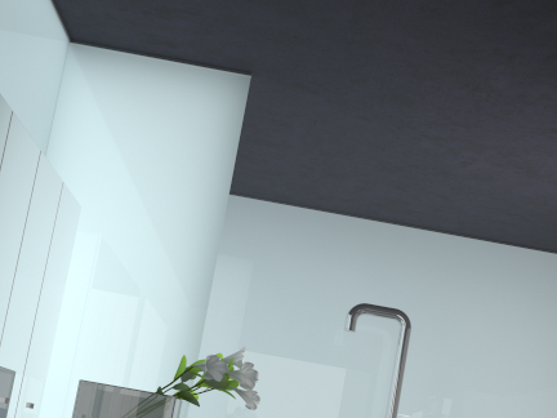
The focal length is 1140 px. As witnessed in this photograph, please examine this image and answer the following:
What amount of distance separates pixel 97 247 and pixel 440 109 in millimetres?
2530

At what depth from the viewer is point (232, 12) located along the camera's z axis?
22.8 ft

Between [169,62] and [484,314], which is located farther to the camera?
[484,314]

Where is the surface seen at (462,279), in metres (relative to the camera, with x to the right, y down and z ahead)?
(1.87, 0.72, 11.59)

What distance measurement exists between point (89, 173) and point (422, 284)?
476cm

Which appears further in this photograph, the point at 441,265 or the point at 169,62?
the point at 441,265

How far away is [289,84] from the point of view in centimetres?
806

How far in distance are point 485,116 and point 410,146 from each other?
1104 mm

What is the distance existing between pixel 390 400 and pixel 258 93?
362 cm

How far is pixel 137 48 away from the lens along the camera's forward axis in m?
7.92

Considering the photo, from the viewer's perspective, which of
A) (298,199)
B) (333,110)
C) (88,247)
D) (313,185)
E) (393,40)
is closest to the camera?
(393,40)

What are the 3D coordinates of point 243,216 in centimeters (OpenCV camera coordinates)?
(-36, 8, 1169)

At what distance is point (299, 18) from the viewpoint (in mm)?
6862

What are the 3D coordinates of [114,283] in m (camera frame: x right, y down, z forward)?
(-1.10, 0.50, 7.66)

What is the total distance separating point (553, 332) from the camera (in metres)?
11.5

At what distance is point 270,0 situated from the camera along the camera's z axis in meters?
6.68

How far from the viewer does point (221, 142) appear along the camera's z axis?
7.88 meters

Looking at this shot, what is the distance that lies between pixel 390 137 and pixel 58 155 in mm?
2553

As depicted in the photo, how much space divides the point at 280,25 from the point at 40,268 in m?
2.06

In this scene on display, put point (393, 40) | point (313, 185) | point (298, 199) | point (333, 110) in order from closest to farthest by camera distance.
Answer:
1. point (393, 40)
2. point (333, 110)
3. point (313, 185)
4. point (298, 199)

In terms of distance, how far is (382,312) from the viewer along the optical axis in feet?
35.3

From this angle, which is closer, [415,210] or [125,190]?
[125,190]

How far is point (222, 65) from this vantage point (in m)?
7.93
